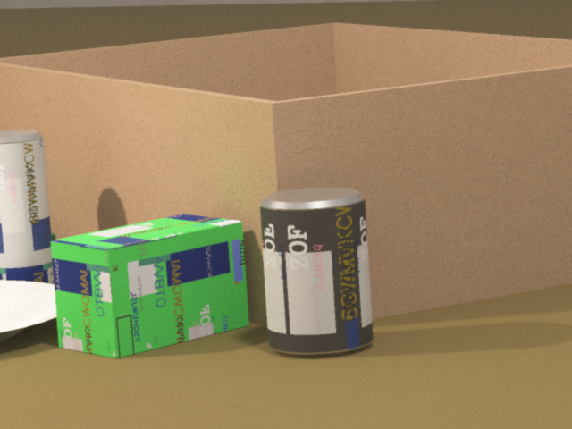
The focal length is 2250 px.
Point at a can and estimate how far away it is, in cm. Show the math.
Location: (316, 272)
Endpoints: (311, 187), (321, 358)
Span in pixels = √((321 − 311)² + (358 − 187)²) = 171 px
Actual span ≈ 12.3 cm
Depth = focal length × actual span / span in pixels = 2250 × 12.3 / 171 = 161.8 cm
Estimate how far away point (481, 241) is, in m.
1.724
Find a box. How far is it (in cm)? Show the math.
Location: (149, 284)
Endpoints: (55, 305), (244, 267)
Span in pixels = √((244 − 55)² + (305 − 267)²) = 193 px
Actual span ≈ 14.3 cm
Depth = focal length × actual span / span in pixels = 2250 × 14.3 / 193 = 166.7 cm
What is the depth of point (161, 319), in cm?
162.8
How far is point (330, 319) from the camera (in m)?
1.557
